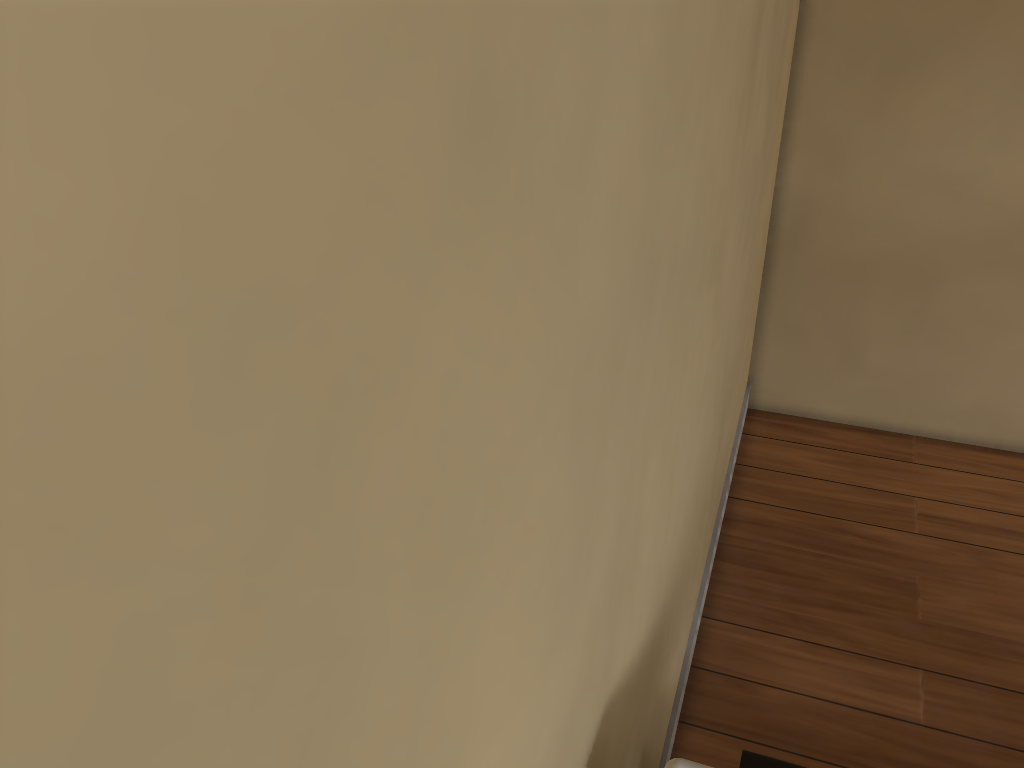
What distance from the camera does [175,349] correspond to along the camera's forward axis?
0.479 feet

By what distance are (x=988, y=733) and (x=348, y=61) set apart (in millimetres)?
1815

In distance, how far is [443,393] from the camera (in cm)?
26.4

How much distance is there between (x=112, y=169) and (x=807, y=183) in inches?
81.31

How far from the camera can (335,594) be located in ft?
0.712

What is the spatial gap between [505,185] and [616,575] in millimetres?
438

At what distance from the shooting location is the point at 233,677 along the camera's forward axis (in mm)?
179

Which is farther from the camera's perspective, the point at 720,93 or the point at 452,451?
the point at 720,93

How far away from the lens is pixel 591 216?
404 millimetres

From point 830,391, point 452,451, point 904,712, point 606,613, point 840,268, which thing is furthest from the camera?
point 830,391

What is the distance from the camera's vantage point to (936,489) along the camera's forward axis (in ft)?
6.909

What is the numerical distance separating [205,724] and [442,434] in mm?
117

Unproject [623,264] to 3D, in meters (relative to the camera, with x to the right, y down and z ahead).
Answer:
(0.065, -0.069, 0.494)

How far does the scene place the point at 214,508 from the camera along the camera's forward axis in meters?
0.163

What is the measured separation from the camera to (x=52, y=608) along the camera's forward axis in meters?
0.129

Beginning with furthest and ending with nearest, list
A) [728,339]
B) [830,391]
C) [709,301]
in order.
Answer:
[830,391] > [728,339] > [709,301]

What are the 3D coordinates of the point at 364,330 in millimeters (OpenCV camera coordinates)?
(-36, -13, 209)

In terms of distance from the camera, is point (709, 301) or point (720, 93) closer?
point (720, 93)

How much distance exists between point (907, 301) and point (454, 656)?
2.041m

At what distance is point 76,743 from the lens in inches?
5.46

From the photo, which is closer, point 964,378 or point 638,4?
point 638,4

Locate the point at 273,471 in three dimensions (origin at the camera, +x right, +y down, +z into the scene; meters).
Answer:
(-0.051, 0.019, 0.181)

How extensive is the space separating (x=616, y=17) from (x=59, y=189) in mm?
324
